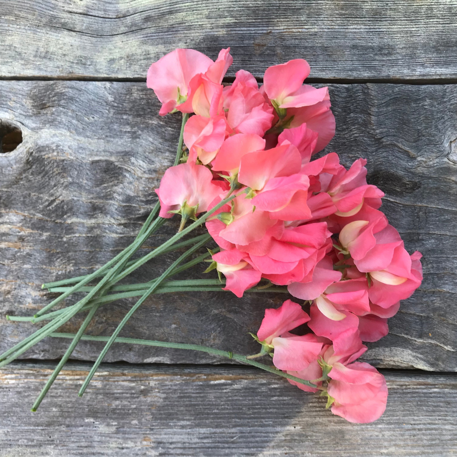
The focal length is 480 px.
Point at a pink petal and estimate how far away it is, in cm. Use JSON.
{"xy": [268, 165], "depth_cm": 27.2}
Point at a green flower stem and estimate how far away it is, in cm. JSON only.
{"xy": [107, 285], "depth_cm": 35.6}
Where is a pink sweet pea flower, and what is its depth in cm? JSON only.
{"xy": [289, 251], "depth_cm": 28.3}
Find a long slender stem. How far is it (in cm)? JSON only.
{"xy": [138, 293], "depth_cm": 34.5}
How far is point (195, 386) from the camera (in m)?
0.40
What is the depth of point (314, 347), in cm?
32.9
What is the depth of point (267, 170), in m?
0.27
